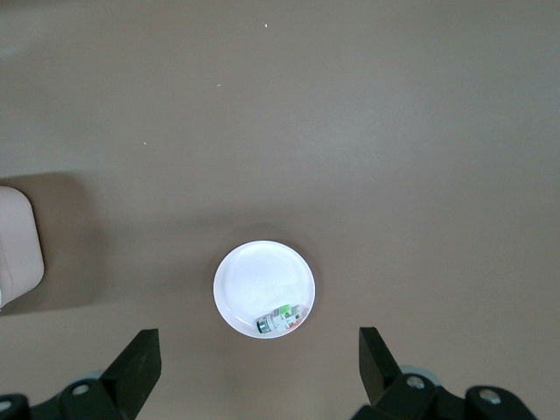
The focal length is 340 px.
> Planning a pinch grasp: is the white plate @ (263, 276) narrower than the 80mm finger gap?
No.
